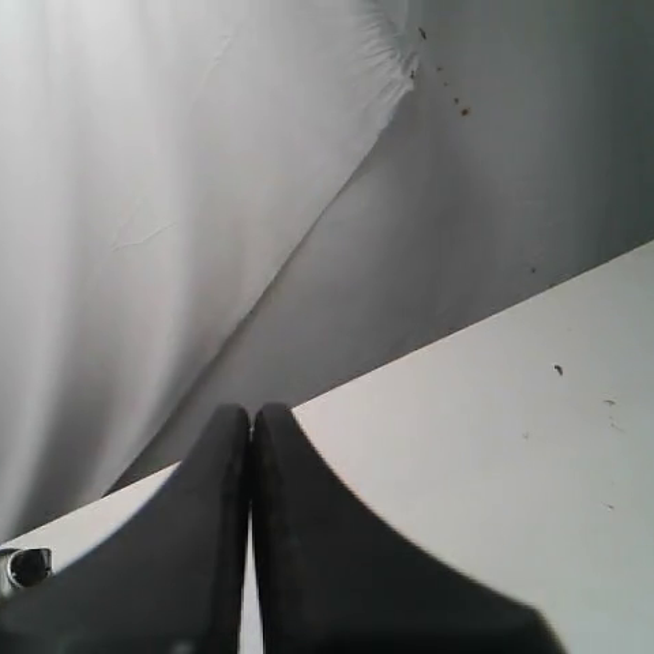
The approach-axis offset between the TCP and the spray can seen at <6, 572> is 253mm.
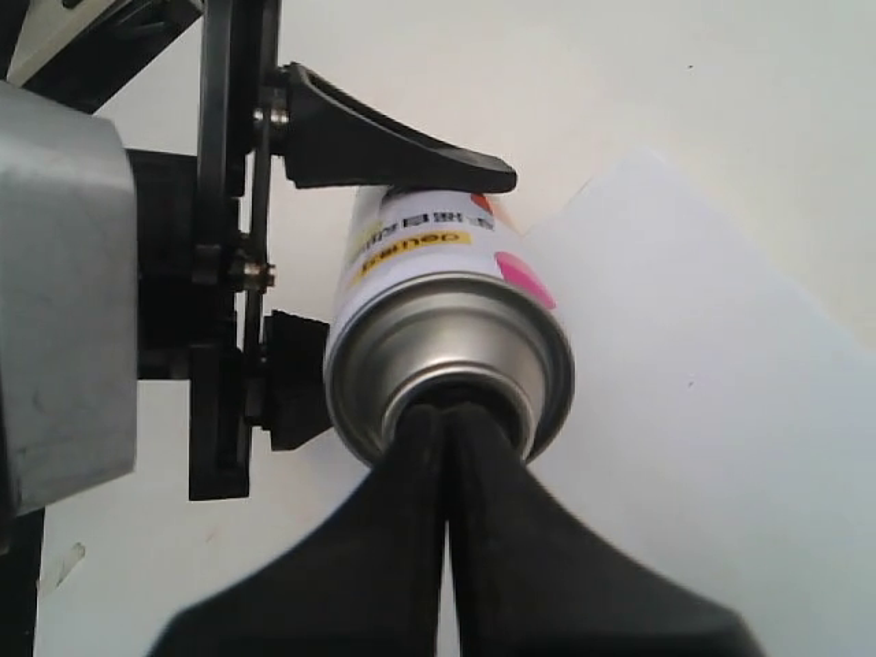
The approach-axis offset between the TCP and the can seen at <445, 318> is 29mm.
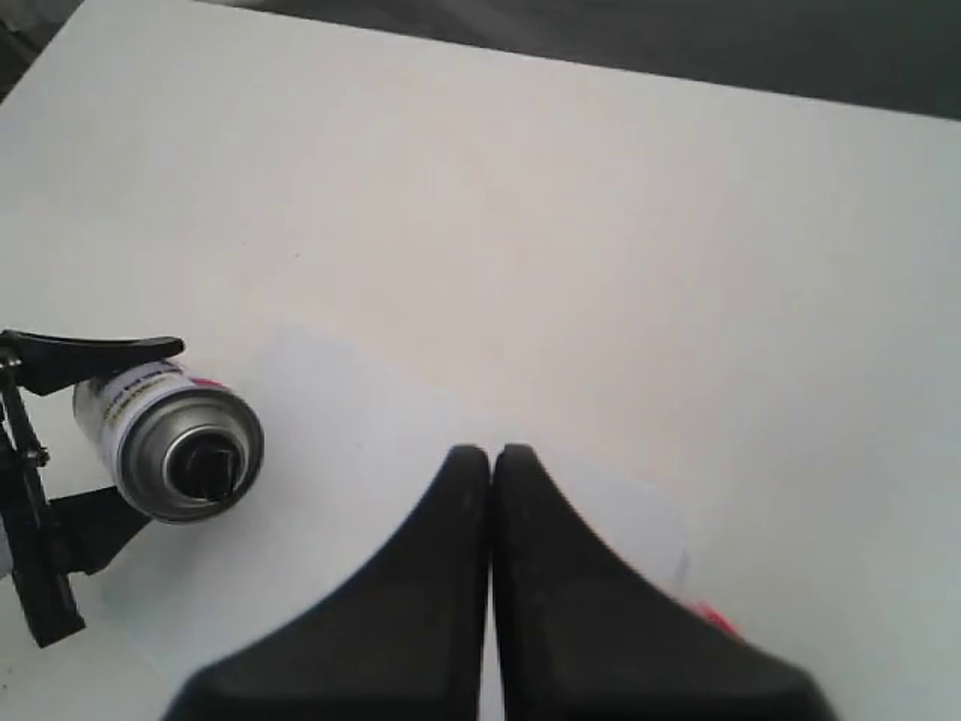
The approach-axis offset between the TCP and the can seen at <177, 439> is 185mm.
